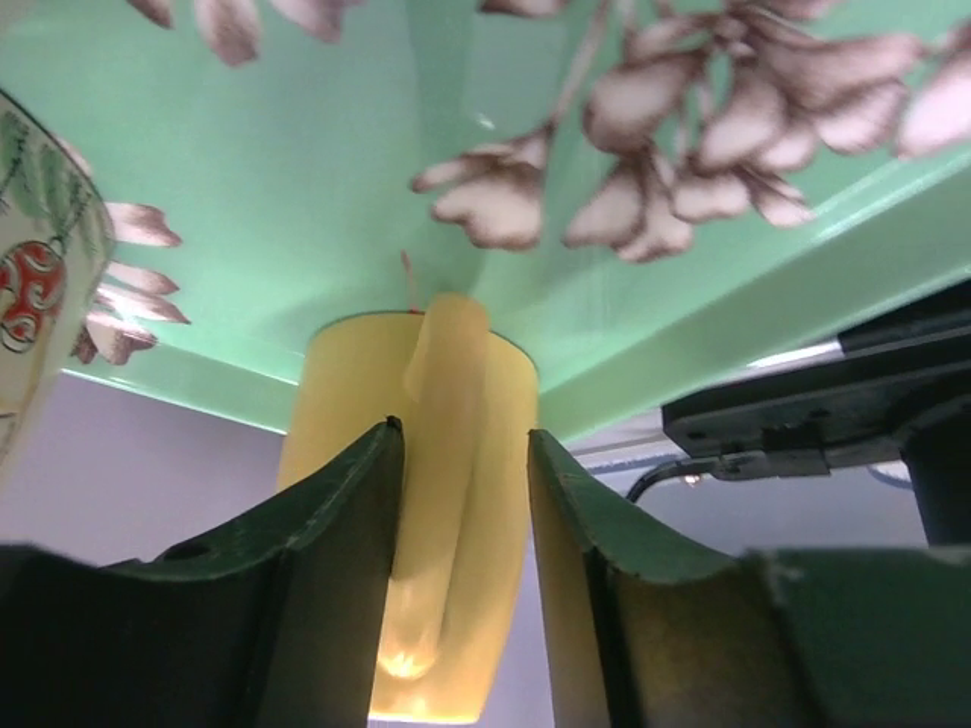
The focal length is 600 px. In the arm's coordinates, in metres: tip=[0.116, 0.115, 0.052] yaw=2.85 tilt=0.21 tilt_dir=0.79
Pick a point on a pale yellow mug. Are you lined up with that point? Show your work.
Pale yellow mug: at (440, 455)
Spot straight below the gripper: (463, 430)
Error right in the image ≈ -0.006 m
Error up in the image ≈ -0.002 m
Image right, in the arm's axes = (cos(yaw), sin(yaw)) = (cos(2.85), sin(2.85)) = (-0.958, 0.287)
Image up, in the arm's axes = (-sin(yaw), cos(yaw)) = (-0.287, -0.958)
Move = error right × image right + error up × image up = -0.006 × (-0.958, 0.287) + (-0.002) × (-0.287, -0.958) = (0.006, 0.000) m
Target = tip + move = (0.116, 0.115) + (0.006, 0.000) = (0.122, 0.115) m
Length of the move = √(0.006² + 0.000²) = 0.006 m
Lined up (within 0.02 m)? 0.006 < 0.02, so yes
